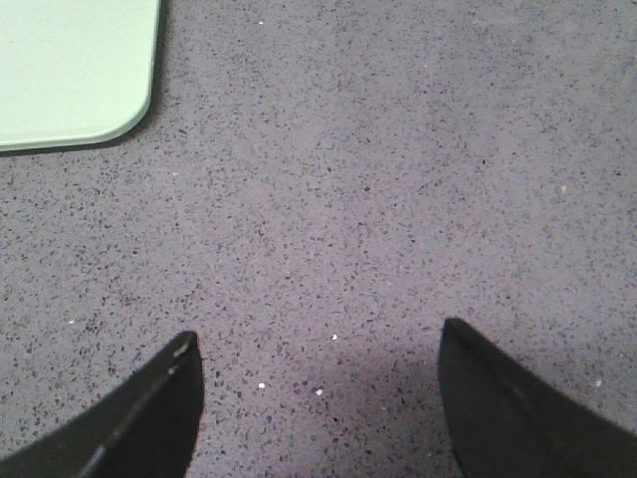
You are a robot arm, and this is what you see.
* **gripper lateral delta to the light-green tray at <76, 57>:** 7 inches left
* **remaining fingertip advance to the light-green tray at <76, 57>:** 11 inches
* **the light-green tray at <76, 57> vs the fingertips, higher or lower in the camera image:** higher
